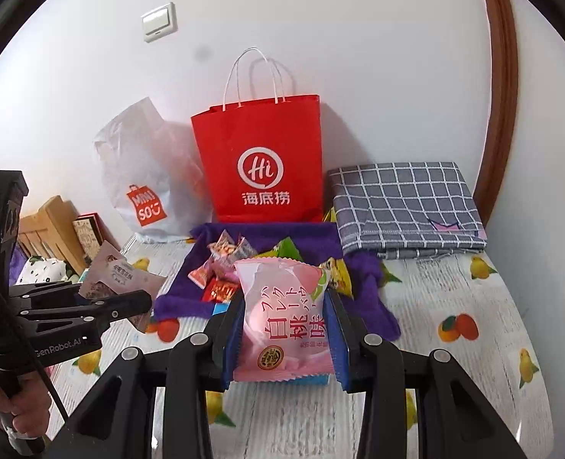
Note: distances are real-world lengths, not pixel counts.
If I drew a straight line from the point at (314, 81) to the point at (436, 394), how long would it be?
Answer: roughly 51.3 centimeters
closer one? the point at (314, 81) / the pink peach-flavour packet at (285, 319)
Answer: The pink peach-flavour packet at (285, 319) is nearer.
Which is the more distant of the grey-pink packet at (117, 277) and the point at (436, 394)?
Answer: The grey-pink packet at (117, 277) is farther.
